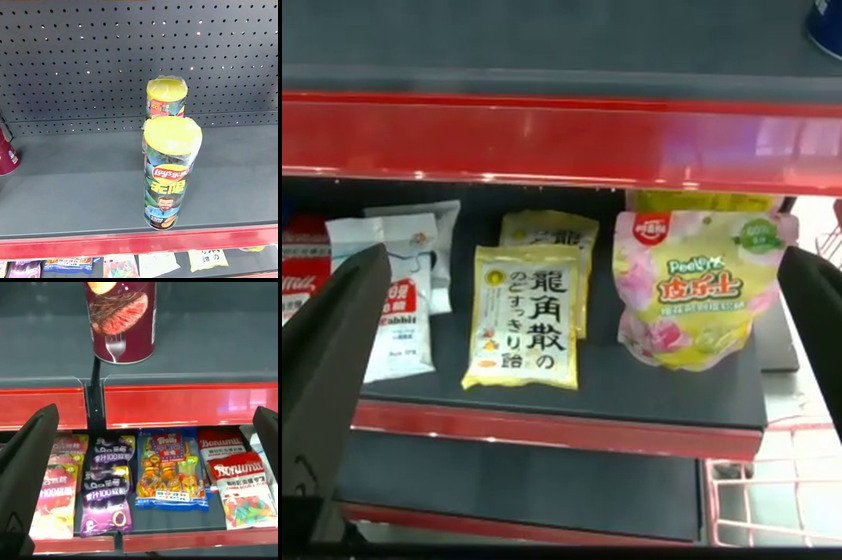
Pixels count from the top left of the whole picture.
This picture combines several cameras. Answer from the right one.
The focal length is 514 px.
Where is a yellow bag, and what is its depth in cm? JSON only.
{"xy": [525, 318], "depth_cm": 61.2}
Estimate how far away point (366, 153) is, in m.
0.25
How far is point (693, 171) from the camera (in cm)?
23.3
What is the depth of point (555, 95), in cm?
22.5
